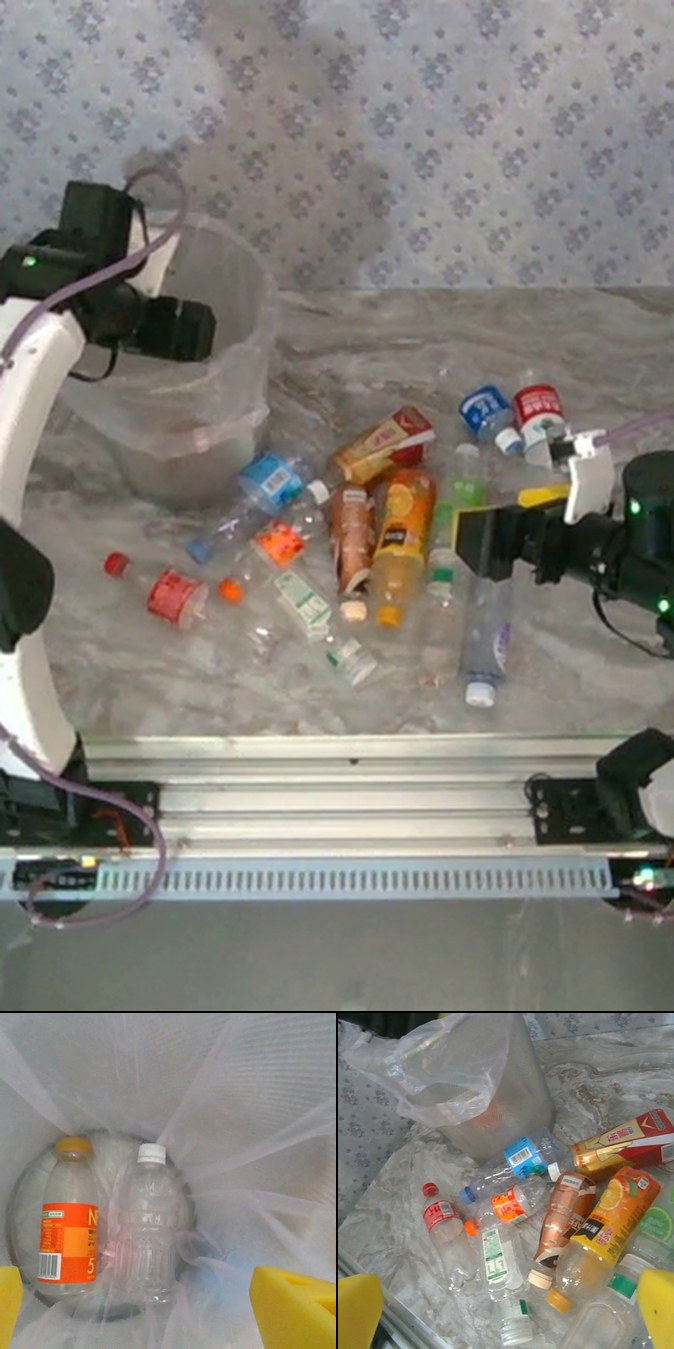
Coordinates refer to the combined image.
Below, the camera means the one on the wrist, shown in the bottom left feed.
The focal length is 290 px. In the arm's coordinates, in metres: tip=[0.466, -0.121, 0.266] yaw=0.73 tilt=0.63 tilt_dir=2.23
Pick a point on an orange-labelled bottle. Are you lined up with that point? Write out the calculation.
Orange-labelled bottle: pixel (69, 1233)
Where the gripper would land if lowered vertically: (124, 1244)
Gap right in the image ≈ -0.052 m
Gap up in the image ≈ 0.013 m
Image right, in the arm's axes = (cos(yaw), sin(yaw)) = (cos(0.73), sin(0.73)) = (0.745, 0.667)
Image up, in the arm's axes = (-sin(yaw), cos(yaw)) = (-0.667, 0.745)
Move = gap right × image right + gap up × image up = -0.052 × (0.745, 0.667) + 0.013 × (-0.667, 0.745) = (-0.047, -0.025) m
Goal = tip + move = (0.466, -0.121) + (-0.047, -0.025) = (0.419, -0.146) m
Length of the move = √((-0.047)² + (-0.025)²) = 0.053 m
Lined up (within 0.02 m)? 0.053 ≥ 0.02, so no
